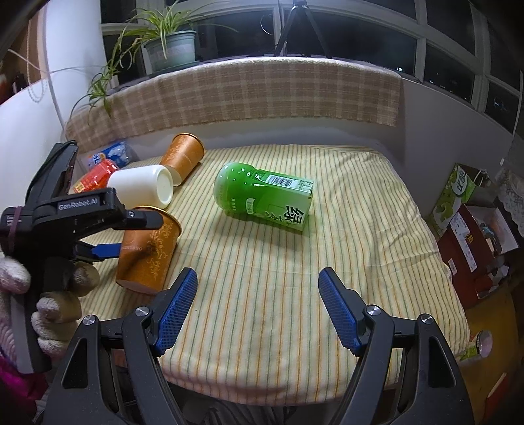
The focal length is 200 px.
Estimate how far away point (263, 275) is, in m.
0.209
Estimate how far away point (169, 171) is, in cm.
30.2
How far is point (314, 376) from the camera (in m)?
0.129
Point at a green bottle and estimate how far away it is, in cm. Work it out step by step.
Position in the image: (264, 199)
Opposite edges: (257, 217), (268, 171)
Size in the image = √((268 − 257)² + (217 − 171)²) = 47 px
Actual size ≈ 5.7 cm
Distance = focal length × actual size ÷ size in the image = 200 × 5.7 ÷ 47 = 24.3 cm
